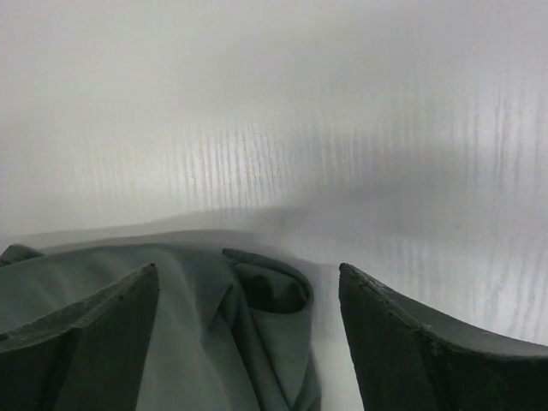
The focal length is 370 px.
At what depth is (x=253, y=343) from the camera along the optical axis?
0.574ft

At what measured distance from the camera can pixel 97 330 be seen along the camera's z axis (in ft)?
0.28

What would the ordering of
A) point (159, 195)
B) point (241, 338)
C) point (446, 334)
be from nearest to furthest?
1. point (446, 334)
2. point (241, 338)
3. point (159, 195)

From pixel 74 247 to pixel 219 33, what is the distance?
16.2cm

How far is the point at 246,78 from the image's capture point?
0.17 meters

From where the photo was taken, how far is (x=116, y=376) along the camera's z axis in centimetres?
9.7

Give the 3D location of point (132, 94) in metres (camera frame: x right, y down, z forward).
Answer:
(-0.076, -0.059, 0.195)

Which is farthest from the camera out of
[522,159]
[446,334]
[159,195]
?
[159,195]

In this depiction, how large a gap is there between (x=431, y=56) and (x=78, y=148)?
0.627 ft

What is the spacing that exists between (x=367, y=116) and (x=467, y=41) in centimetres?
4.5

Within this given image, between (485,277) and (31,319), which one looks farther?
(31,319)

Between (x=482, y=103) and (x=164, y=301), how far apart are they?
17.1cm

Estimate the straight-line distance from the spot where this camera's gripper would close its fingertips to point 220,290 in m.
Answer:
0.03

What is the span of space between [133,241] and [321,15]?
157 mm

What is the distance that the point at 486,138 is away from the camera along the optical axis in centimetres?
15.0

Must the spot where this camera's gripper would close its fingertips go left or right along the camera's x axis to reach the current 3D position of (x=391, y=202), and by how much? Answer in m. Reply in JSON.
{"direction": "right", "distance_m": 0.062}

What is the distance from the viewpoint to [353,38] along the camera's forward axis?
0.16 m

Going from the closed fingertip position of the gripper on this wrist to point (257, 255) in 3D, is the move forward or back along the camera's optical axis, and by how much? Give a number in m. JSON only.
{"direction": "forward", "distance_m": 0.045}

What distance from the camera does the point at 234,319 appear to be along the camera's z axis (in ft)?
0.58

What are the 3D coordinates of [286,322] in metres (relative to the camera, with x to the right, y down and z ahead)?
(0.005, 0.055, 0.173)

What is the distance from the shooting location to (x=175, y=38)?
7.12 inches

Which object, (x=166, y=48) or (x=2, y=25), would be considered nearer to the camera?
(x=166, y=48)

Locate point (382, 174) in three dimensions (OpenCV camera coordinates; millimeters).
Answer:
(47, -14, 165)

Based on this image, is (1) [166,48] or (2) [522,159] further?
(1) [166,48]

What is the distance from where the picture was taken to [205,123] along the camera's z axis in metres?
0.19

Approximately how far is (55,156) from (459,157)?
0.725 ft

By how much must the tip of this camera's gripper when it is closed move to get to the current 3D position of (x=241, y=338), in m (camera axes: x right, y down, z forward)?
(-0.006, 0.035, 0.028)
